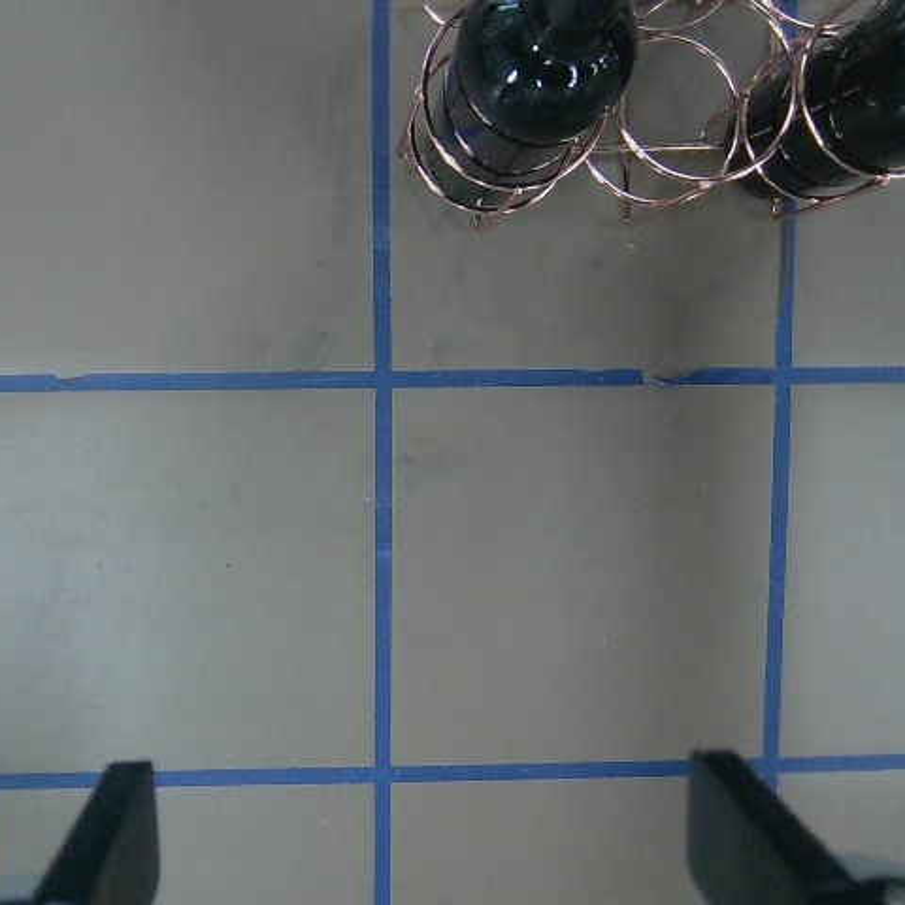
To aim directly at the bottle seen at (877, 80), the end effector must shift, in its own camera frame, up.
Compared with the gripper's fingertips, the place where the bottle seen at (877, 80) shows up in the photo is higher.
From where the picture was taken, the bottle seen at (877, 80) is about 355 mm away.
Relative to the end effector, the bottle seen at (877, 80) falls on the right.
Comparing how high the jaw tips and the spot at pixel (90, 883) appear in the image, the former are higher.
